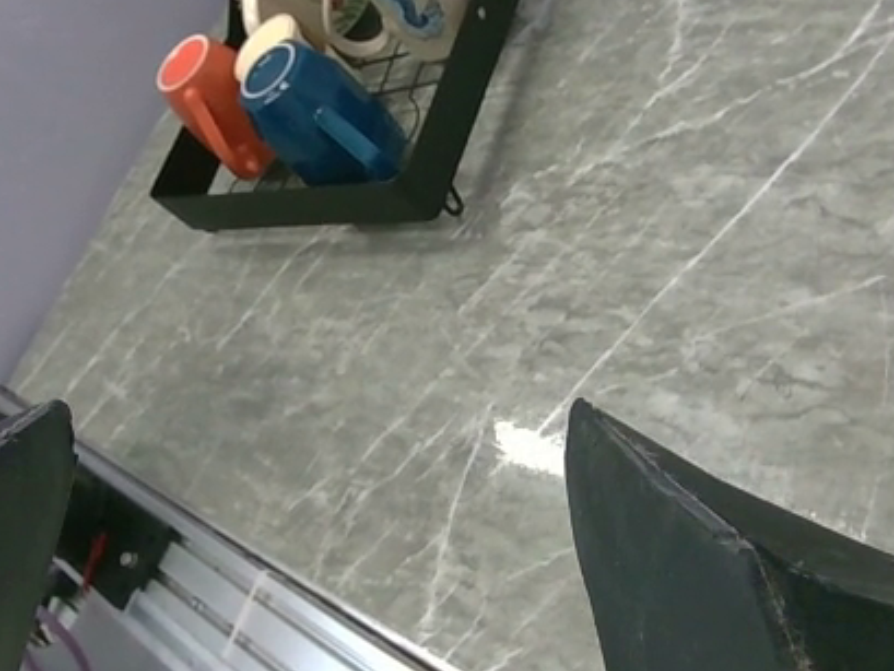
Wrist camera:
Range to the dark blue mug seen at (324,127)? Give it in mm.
Estimated at 580 mm.

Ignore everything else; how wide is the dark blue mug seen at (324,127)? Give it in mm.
75 mm wide.

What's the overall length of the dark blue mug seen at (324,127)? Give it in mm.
close to 118 mm

